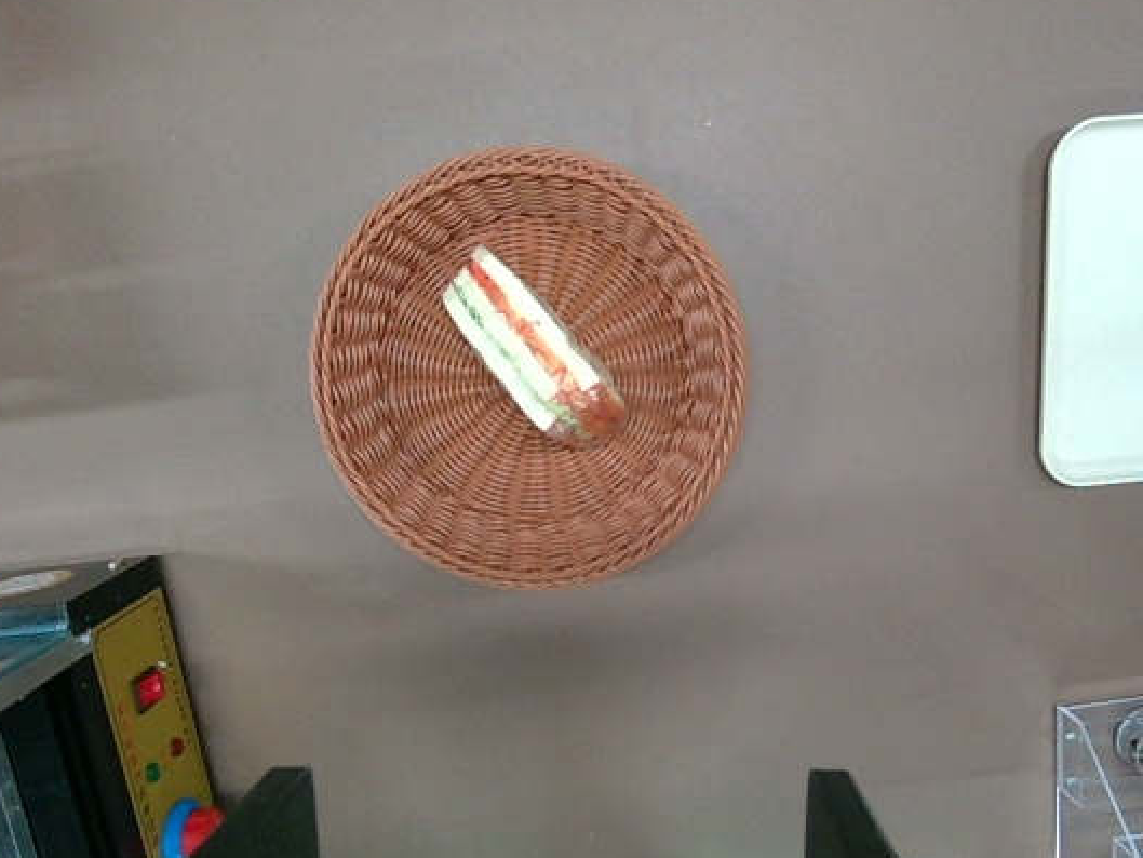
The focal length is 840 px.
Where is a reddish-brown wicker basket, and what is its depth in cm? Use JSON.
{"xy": [491, 502], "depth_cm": 62.2}
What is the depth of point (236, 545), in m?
0.630
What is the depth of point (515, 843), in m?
0.698
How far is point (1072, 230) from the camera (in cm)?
60.5
